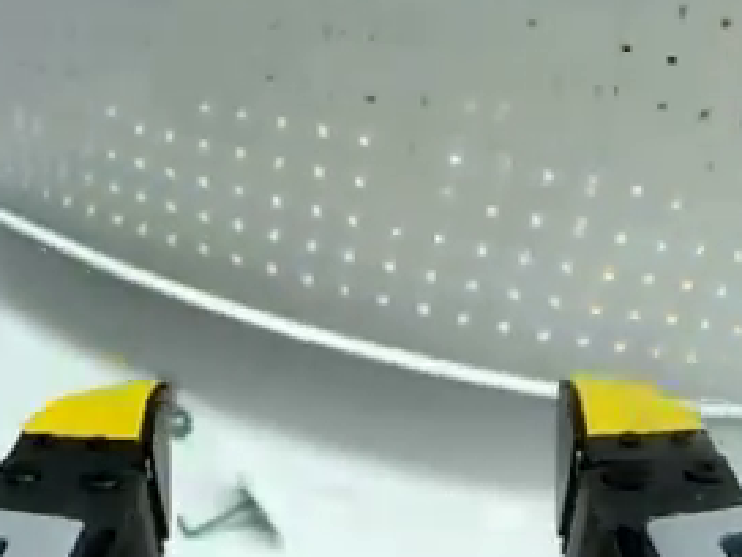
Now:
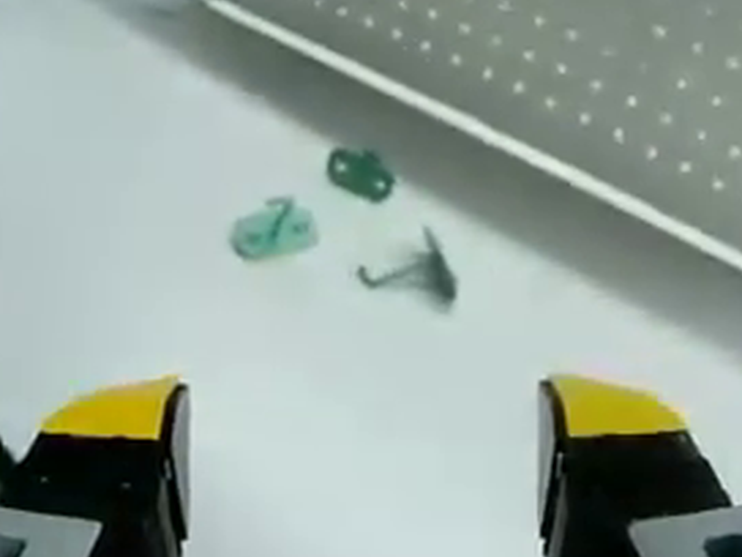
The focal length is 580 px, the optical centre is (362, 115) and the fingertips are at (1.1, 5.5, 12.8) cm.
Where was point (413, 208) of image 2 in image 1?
[218, 440]
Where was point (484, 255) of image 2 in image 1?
[298, 472]
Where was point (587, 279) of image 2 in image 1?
[404, 469]
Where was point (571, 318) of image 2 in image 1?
[408, 512]
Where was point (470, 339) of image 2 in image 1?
out of view
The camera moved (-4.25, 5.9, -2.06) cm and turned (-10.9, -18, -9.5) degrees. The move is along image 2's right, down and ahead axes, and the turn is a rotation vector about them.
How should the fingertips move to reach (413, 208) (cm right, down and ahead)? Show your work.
Same point in image 1: (218, 440)
Lens distortion: too large to triangulate
Estimated depth ≈ 34.3 cm
Right of the camera = (x - centre x) · depth / focal length = (413 - 362) · 34.3 / 580 = 3.0 cm
Down from the camera = (y - centre y) · depth / focal length = (208 - 115) · 34.3 / 580 = 5.5 cm
Offset = (right, down, depth) - fingertips = (3.0, 5.5, 34.3) - (1.1, 5.5, 12.8) = (1.9, 0.0, 21.5) cm
Is that point where the fingertips would close? no
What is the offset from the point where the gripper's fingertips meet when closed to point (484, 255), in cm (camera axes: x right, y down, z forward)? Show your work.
Same point in image 1: (298, 472)
Lens distortion: too large to triangulate
Estimated depth ≈ 31.8 cm
Right of the camera ≈ 6.9 cm
Down from the camera ≈ 7.9 cm
Offset = (right, down, depth) - fingertips = (6.9, 7.9, 31.8) - (1.1, 5.5, 12.8) = (5.8, 2.4, 19.0) cm
Is that point where the fingertips would close? no
